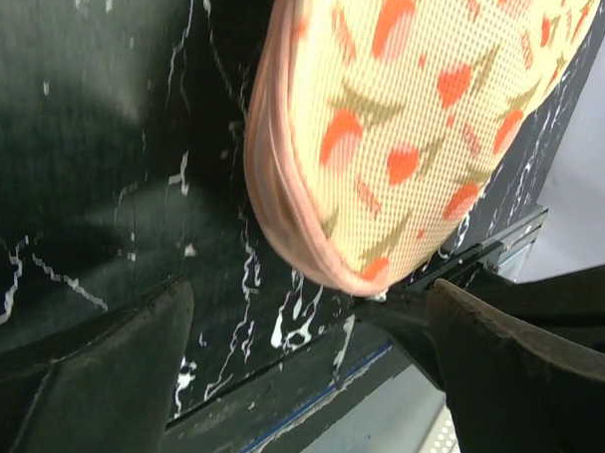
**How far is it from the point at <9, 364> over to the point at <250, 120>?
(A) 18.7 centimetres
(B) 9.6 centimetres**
(B)

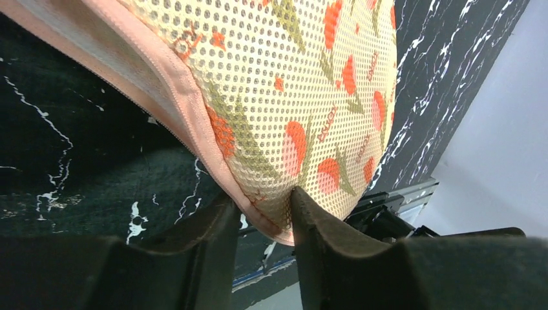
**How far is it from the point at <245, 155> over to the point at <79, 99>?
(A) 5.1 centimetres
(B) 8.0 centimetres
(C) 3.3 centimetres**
(B)

